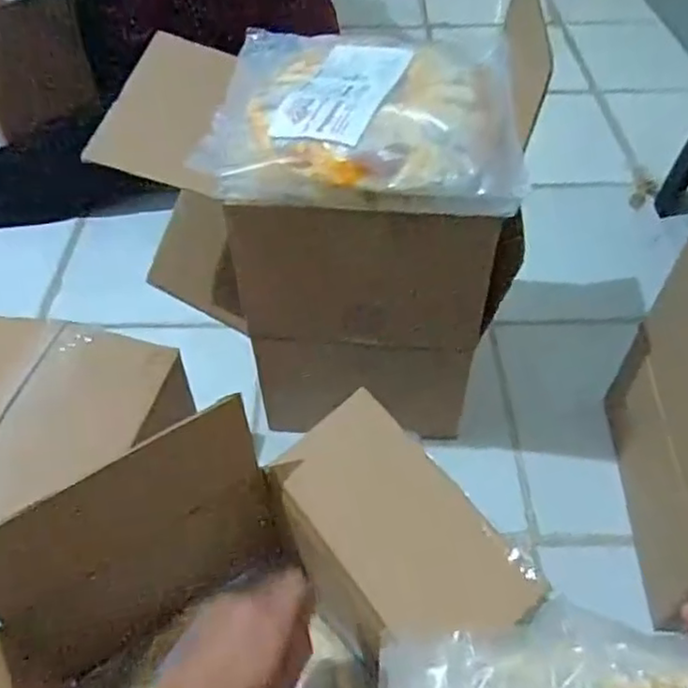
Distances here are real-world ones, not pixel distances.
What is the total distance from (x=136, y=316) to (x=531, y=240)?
752mm

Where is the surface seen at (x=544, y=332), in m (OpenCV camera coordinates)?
(0.280, -0.016, 0.895)

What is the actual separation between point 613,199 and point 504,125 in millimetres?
720

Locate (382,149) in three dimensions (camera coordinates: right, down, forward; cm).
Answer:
(2.8, -13.9, 45.9)

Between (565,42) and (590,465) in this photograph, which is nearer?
(590,465)

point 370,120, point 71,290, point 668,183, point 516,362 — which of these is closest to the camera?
point 370,120

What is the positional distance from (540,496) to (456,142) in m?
0.425

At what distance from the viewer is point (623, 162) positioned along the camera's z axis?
1.208 meters

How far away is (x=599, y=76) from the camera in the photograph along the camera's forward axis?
1.360 metres

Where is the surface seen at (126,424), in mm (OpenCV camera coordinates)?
(-195, 72, 572)

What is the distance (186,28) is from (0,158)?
0.369m

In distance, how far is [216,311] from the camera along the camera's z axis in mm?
644

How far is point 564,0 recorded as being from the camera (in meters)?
1.585

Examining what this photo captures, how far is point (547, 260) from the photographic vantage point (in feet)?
4.035

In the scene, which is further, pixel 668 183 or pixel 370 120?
pixel 668 183

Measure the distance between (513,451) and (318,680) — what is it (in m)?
0.337

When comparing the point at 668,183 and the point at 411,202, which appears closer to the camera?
the point at 411,202

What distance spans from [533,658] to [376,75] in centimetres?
43.8

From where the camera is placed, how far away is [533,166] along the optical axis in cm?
138.2

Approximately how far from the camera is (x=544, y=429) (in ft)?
2.501

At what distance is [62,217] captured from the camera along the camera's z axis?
1.090 m

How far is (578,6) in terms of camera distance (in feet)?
5.150

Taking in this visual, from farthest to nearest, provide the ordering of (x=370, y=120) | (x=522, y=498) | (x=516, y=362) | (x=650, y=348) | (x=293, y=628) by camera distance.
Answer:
(x=516, y=362) > (x=522, y=498) > (x=650, y=348) > (x=370, y=120) > (x=293, y=628)
